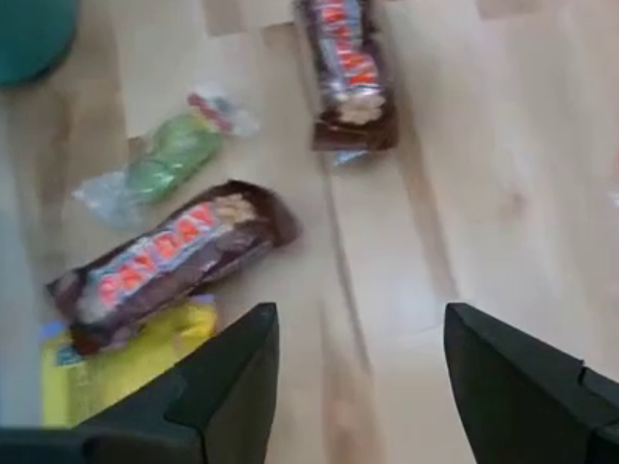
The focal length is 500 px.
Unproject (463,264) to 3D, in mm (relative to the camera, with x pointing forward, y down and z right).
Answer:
(211, 14, 65)

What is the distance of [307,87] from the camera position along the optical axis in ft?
0.767

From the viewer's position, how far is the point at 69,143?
0.234m

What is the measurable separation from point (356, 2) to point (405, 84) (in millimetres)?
42

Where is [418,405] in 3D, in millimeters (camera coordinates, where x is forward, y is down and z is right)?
(200, 70, 44)

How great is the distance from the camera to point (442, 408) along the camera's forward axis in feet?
0.653

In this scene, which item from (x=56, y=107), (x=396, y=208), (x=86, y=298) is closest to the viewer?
(x=86, y=298)

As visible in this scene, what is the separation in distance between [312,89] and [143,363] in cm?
14.0

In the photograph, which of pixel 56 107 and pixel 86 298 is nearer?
pixel 86 298

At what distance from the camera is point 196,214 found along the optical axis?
201 mm

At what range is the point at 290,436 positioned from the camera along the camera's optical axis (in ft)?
0.656

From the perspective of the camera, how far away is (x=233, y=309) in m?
0.213

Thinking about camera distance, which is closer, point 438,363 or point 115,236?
point 438,363

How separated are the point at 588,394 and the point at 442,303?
145mm

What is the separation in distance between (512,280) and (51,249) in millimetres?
200

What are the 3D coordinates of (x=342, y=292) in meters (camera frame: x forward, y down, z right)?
(0.212, 0.025, 0.014)

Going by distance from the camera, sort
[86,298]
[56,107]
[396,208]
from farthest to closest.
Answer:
1. [56,107]
2. [396,208]
3. [86,298]

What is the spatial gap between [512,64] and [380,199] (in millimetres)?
90

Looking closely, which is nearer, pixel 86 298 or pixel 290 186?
pixel 86 298

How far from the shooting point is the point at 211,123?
0.223 m

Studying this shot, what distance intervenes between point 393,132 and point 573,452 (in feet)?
0.554

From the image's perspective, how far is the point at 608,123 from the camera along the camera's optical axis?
0.222 m

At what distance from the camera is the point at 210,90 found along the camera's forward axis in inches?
9.25
